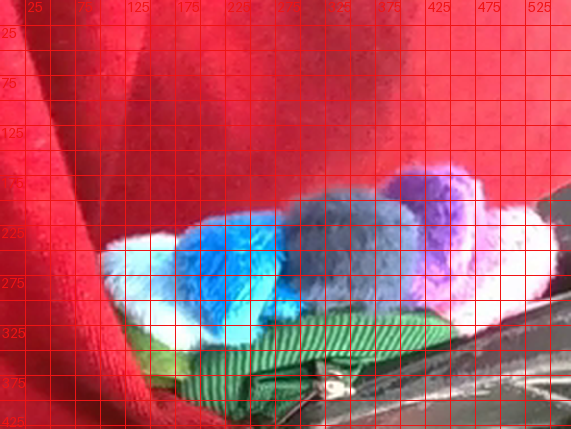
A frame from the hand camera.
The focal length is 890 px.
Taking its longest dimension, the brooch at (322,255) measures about 6.4 centimetres.
